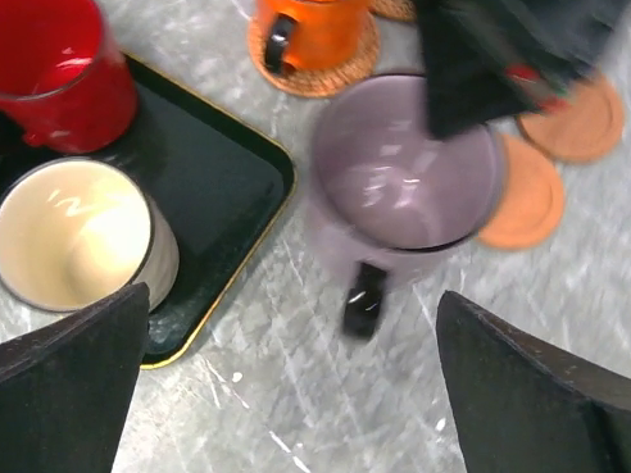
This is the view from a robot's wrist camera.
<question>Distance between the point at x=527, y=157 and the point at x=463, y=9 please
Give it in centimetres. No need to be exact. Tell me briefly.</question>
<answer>Straight line: 24 cm.</answer>
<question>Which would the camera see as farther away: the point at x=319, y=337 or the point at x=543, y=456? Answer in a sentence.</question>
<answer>The point at x=319, y=337 is further.</answer>
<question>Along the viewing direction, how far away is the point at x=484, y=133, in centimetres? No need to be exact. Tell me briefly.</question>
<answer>Approximately 23 cm.</answer>
